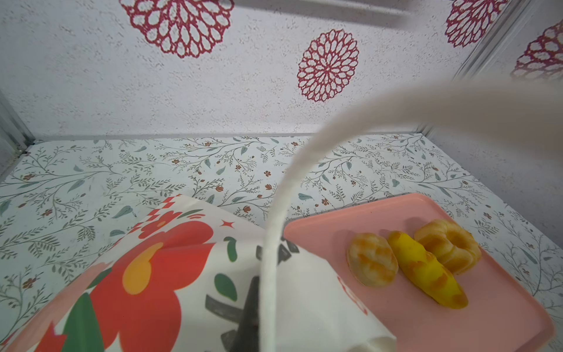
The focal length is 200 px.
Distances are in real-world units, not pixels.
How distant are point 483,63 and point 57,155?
43.78 inches

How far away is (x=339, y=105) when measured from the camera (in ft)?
2.004

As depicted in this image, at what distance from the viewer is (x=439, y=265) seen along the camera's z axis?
32.0 centimetres

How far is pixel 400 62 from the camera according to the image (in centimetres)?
55.6

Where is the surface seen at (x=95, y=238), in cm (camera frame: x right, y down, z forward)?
(-27.2, 9.7, 31.7)

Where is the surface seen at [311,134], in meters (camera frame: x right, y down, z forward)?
(0.150, -0.121, 0.633)

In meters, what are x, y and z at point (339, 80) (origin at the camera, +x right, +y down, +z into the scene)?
(0.211, -0.248, 0.558)

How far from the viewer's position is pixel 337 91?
57.7cm

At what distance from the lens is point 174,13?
386mm

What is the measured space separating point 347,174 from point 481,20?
0.527 metres

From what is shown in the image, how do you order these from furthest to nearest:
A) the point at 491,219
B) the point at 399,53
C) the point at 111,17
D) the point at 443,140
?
the point at 443,140
the point at 399,53
the point at 491,219
the point at 111,17

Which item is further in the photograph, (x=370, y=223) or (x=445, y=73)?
(x=445, y=73)

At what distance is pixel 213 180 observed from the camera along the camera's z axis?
433 mm

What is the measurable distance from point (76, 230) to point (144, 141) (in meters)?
0.230

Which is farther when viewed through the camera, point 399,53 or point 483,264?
point 399,53

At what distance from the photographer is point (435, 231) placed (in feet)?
1.181

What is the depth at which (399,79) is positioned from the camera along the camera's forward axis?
0.595 meters

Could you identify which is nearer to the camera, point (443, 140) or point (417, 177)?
point (417, 177)

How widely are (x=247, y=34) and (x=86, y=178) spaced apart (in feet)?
1.429

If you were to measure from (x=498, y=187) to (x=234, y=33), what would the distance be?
824 mm

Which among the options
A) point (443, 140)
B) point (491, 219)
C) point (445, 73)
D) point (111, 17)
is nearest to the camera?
point (111, 17)

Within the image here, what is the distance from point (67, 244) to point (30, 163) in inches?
9.02

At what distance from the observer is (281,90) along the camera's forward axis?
1.767ft
